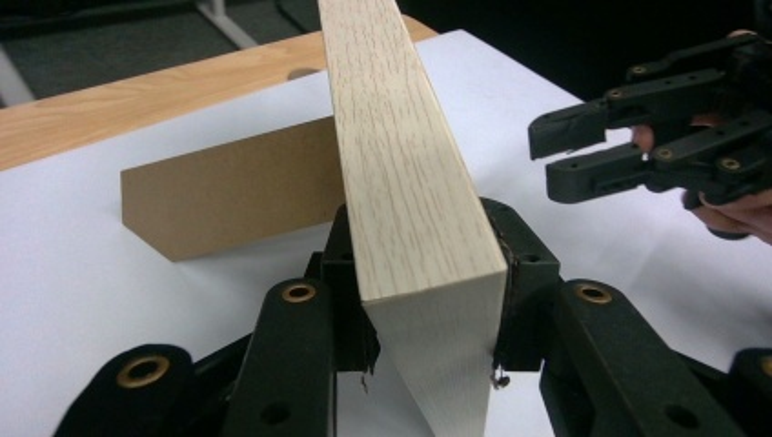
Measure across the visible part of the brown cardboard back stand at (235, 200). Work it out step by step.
Physical size ≈ 5.9 cm
Edges: (221, 146), (246, 243)
Size in pixels = √((246 − 221)² + (243 − 146)²) = 100 px
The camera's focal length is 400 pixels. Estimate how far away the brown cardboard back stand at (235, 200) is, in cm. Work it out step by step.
Depth = focal length × physical size / size in pixels = 400 × 5.9 / 100 = 23.6 cm
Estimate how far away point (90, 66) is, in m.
1.33
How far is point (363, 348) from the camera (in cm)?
8.5
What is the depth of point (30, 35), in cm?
136.9
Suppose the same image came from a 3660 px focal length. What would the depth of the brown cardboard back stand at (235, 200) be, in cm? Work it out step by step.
Depth = focal length × physical size / size in pixels = 3660 × 5.9 / 100 = 215.9 cm
